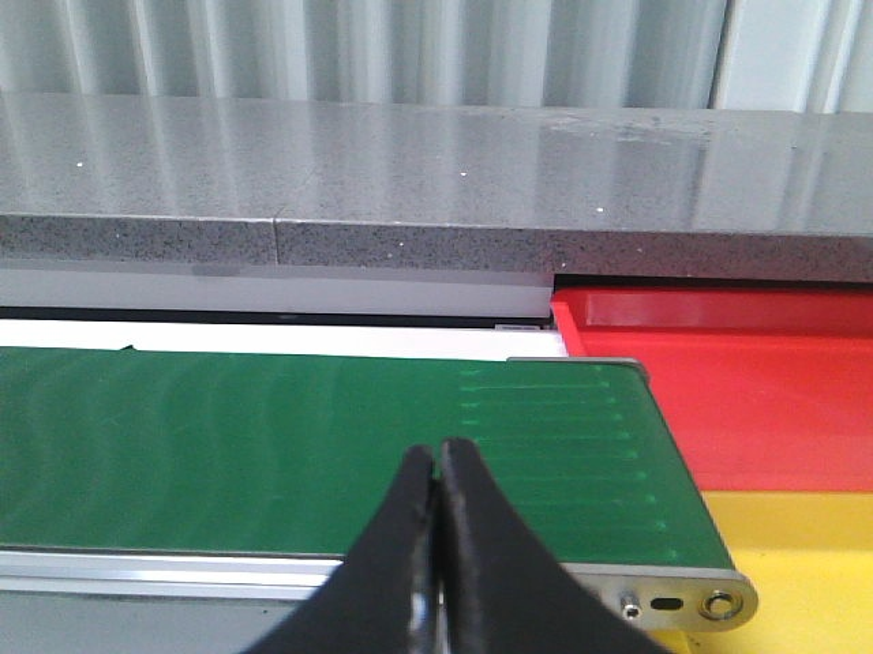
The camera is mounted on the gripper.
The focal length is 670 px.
how much further does the gripper need to advance to be level with the yellow tray at [801, 545]
Answer: 17.3 centimetres along the approach axis.
What side-to-side motion aligns the claw with the yellow tray at [801, 545]?
Answer: 18.2 centimetres right, approximately.
Give the vertical distance between the gripper's pointing direction and the yellow tray at [801, 545] in the hand-mounted camera view.
Answer: About 15.6 centimetres down.
Robot, how far forward along the gripper's axis is the red tray at [761, 374] from your fingertips?
Answer: Roughly 34.2 centimetres ahead of the tips.
Compared with the jaws, is the red tray at [761, 374] on the left or the right?
Answer: Right, that's it.
